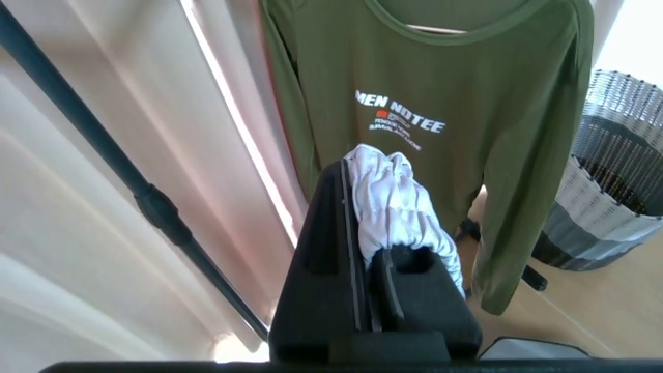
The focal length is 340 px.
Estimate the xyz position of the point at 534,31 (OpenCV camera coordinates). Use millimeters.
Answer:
(174, -131, 285)

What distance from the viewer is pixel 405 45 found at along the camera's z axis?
347 millimetres

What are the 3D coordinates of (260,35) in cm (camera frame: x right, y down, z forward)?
(-9.0, -19.6, 43.9)

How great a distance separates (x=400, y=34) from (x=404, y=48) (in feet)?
0.06

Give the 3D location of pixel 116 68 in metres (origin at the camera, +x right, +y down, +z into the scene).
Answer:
(-0.248, -0.136, 0.389)

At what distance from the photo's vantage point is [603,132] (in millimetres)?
1001

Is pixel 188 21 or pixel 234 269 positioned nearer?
pixel 188 21

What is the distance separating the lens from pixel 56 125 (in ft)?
1.33

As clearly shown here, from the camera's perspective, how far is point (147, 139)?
1.519ft

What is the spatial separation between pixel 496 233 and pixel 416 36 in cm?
35.3

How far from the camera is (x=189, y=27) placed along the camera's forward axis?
0.39 m

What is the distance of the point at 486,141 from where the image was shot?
1.400ft

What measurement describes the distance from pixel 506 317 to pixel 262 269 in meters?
0.73

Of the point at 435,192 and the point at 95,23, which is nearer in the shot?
the point at 95,23

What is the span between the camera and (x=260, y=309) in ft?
2.95

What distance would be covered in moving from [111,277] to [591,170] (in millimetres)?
1318

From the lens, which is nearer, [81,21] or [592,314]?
[81,21]

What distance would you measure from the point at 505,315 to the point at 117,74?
109.7 centimetres

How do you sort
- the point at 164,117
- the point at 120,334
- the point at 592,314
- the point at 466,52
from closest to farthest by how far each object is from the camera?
the point at 466,52 → the point at 164,117 → the point at 120,334 → the point at 592,314

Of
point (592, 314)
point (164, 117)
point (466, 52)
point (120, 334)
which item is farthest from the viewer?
point (592, 314)

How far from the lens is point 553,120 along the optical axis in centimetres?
36.9

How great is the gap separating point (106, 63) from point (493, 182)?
0.51 meters

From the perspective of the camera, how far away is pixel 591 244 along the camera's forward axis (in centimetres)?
80.9
